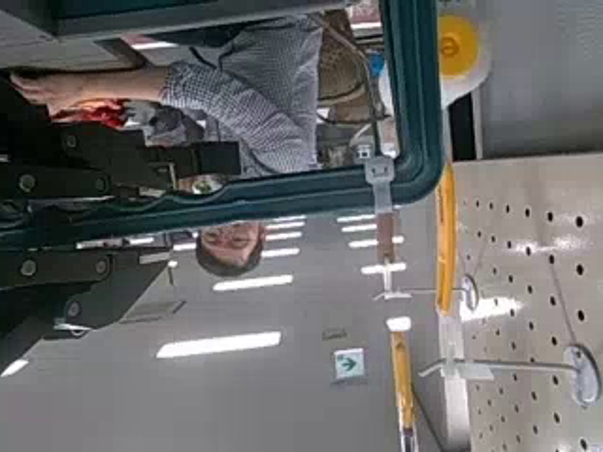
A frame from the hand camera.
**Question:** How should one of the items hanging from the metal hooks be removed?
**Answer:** Slide it gently off the hook's open end.

**Question:** Which of these two is further from the camera: point 232,317, the plaid shirt at 253,95?
**Answer:** Point 232,317

**Question:** Is point 253,394 farther from the camera than point 315,96? Reply YES or NO.
**Answer:** YES

**Question:** What's the length of the vector from the plaid shirt at 253,95 to point 381,339?
**Answer:** 267.8 cm

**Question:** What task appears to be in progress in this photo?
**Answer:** The gripper appears to be handling a dark green frame-like item near a pegboard display with metal hooks.

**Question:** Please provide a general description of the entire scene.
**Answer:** The image is upside down and shows an indoor space with bright ceiling lights and a green and white arrow sign. A person in a checkered shirt is visible beyond a dark green frame, with black gripper parts at the left edge. On the right, a perforated panel holds metal hooks, near which are long yellow objects.

